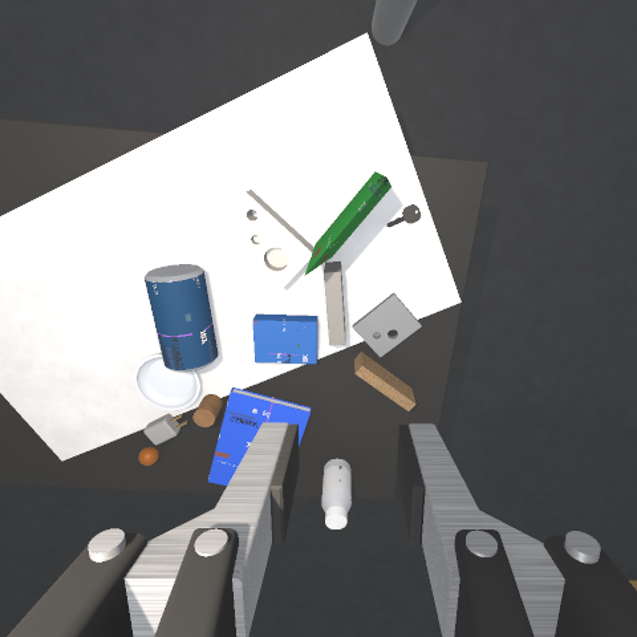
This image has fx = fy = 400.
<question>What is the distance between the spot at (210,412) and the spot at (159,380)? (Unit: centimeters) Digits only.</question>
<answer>9.0</answer>
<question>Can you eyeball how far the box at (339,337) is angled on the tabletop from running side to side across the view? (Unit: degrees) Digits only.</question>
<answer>85</answer>
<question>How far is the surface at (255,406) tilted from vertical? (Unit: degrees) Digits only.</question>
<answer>89</answer>
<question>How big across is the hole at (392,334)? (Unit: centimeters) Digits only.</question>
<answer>1.4</answer>
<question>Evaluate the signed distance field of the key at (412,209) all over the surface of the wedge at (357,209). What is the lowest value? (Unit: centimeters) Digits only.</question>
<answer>2.5</answer>
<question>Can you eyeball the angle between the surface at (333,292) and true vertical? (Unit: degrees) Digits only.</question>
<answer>89</answer>
